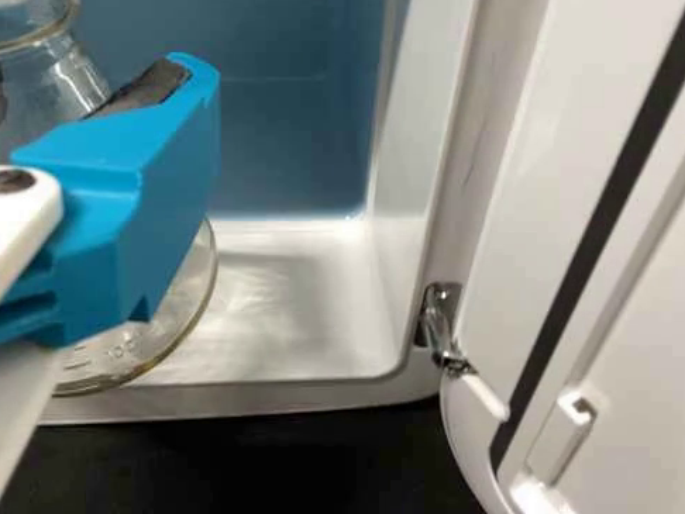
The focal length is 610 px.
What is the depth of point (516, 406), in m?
0.173
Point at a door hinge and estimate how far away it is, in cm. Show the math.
Location: (441, 295)
Edges: (437, 283), (452, 377)
Apparent span = √((452 − 437)² + (377 − 283)²) = 95 px
Real span ≈ 2.9 cm
Distance from the camera = focal length × real span / apparent span = 610 × 2.9 / 95 = 18.6 cm
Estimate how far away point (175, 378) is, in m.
0.222
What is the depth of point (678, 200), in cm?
11.7
